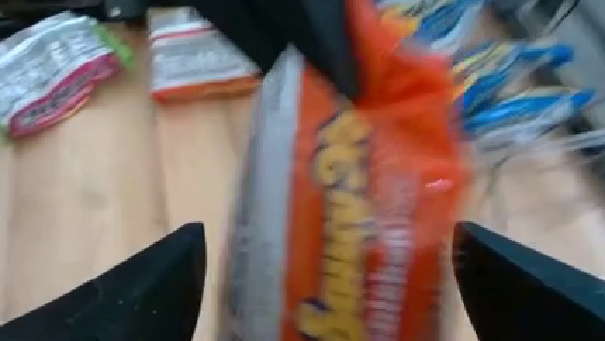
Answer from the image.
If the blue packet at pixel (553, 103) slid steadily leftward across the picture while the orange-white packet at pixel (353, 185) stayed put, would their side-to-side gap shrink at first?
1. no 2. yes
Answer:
2
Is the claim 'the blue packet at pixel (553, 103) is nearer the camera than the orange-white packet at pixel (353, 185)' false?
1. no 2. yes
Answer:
2
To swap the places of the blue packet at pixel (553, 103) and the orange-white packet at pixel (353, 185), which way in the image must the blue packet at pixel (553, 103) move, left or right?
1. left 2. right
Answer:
1
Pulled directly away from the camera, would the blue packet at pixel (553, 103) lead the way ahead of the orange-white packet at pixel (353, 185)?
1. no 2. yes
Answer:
2
